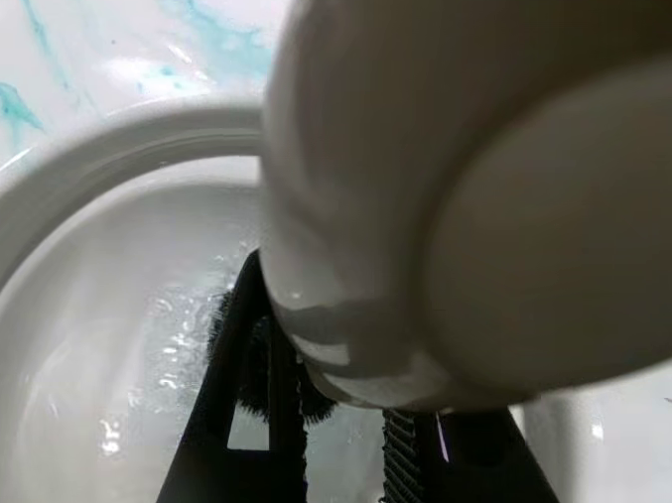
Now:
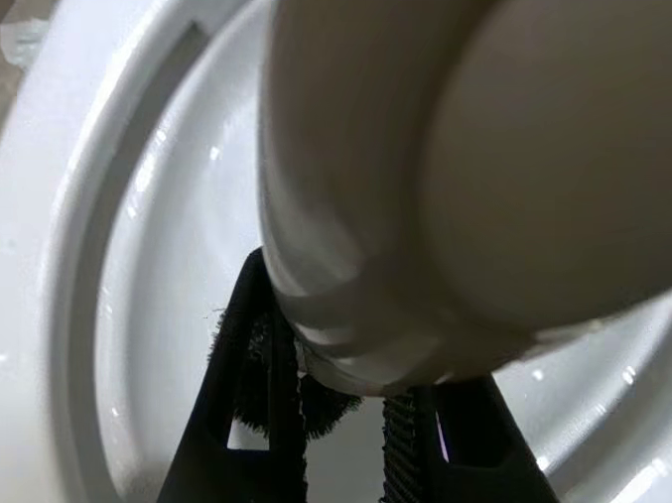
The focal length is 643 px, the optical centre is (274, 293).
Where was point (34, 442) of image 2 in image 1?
out of view
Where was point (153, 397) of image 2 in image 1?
out of view
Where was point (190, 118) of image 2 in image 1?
out of view
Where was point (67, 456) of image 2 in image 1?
out of view
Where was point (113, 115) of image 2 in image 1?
out of view
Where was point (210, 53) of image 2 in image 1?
out of view
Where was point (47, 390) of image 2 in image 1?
out of view
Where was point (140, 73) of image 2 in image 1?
out of view
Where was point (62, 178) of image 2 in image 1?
out of view
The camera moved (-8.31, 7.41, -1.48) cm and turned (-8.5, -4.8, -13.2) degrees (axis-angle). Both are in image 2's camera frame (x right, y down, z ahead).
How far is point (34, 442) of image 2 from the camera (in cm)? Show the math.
Same point in image 1: out of view, so can't triangulate
Depth by eye ~ 28.6 cm
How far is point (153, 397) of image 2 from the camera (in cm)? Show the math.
Same point in image 1: out of view, so can't triangulate
Depth by eye ~ 37.3 cm
